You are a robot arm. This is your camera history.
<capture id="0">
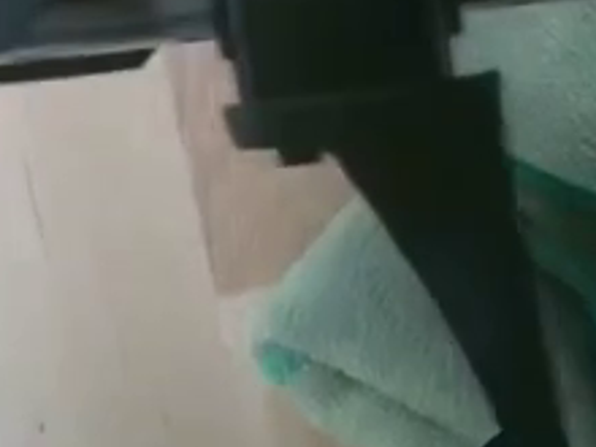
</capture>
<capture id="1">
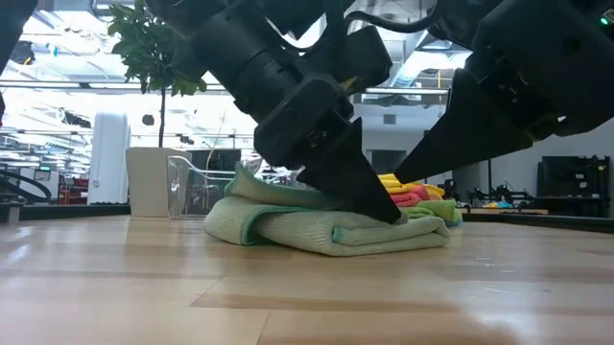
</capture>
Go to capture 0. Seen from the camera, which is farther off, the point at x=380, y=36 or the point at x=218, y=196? point at x=218, y=196
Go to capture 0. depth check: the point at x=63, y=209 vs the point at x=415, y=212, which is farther point at x=63, y=209
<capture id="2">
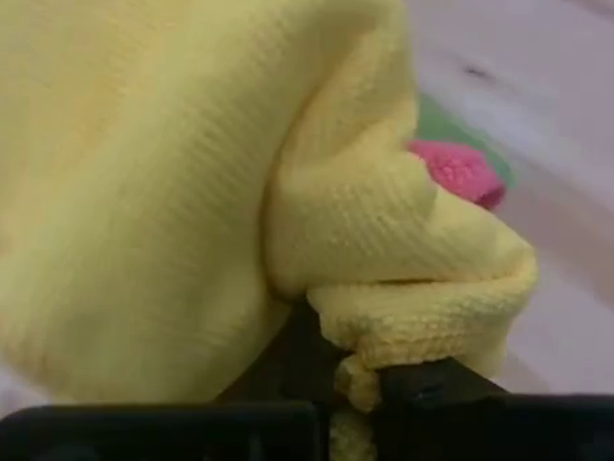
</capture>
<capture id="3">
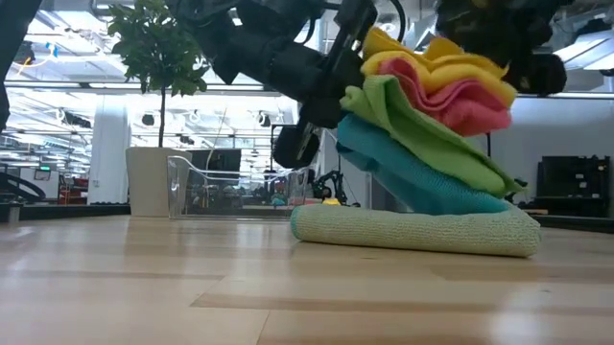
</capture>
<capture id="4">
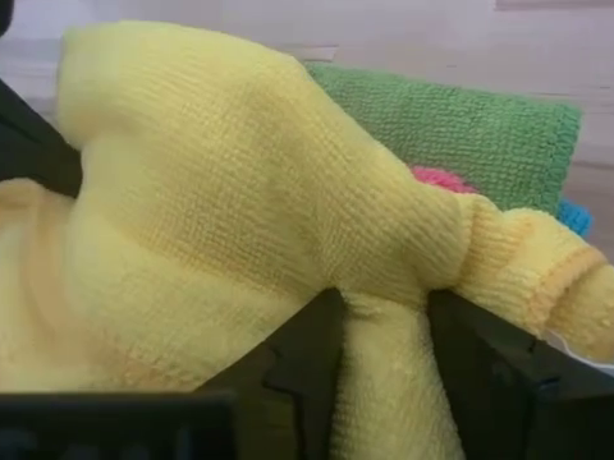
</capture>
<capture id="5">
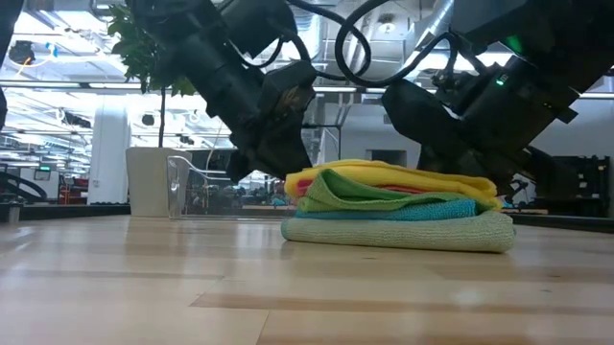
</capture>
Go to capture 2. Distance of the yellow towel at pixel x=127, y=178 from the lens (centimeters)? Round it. 7
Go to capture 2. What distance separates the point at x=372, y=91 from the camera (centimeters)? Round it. 7
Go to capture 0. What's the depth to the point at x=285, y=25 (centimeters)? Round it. 10
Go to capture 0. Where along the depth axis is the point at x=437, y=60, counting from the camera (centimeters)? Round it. 10
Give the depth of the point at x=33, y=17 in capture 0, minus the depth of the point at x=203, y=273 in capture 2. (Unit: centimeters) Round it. 3
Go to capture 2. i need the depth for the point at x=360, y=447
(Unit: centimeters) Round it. 7
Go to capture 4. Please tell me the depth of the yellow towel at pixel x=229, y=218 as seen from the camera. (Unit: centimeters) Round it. 11
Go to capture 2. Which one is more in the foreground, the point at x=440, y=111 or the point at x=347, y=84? point at x=347, y=84
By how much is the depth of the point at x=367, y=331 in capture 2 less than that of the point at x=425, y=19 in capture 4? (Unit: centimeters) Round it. 12
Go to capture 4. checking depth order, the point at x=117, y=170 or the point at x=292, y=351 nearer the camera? point at x=292, y=351
